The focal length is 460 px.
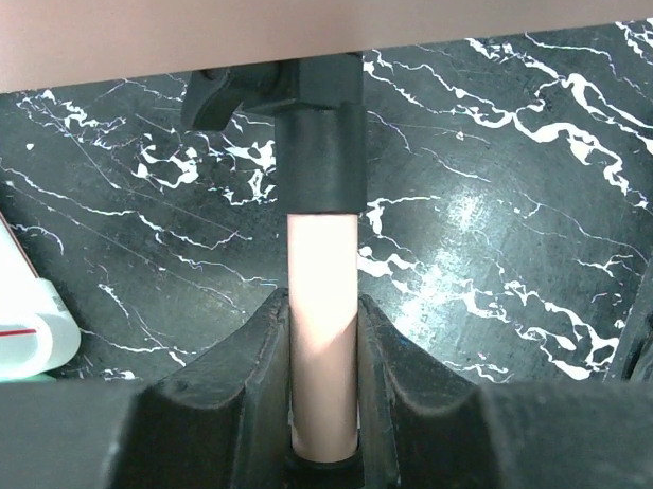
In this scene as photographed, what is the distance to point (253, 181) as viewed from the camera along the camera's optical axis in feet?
1.01

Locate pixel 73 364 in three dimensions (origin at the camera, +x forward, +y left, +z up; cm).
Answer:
(28.3, 15.6, -7.4)

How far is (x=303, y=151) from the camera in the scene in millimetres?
114

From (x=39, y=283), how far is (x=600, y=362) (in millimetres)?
364

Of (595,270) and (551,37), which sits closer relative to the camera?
(595,270)

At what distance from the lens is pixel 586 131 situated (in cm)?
33.3

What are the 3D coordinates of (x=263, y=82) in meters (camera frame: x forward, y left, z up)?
(0.112, 0.015, 0.040)

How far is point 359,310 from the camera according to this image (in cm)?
12.2

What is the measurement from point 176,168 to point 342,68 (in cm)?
21.7

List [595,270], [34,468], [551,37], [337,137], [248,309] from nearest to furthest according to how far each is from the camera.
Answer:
[34,468], [337,137], [248,309], [595,270], [551,37]

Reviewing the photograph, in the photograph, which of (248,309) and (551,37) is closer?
(248,309)

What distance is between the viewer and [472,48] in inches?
13.17

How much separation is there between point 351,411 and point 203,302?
191mm

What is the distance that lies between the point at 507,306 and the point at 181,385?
27.9 centimetres

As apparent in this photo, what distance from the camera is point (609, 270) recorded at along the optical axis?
320 mm

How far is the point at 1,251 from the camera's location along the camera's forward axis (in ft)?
0.87

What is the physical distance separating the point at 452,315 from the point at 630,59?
24.4 cm

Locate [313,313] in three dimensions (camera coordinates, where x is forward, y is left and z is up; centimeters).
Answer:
(11.8, 0.3, -1.8)

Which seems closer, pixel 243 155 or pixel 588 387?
pixel 588 387

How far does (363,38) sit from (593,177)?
0.30 m

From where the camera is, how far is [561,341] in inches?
12.20

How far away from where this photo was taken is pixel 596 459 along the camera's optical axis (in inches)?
1.18

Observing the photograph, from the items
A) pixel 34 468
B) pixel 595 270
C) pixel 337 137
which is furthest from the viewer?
pixel 595 270
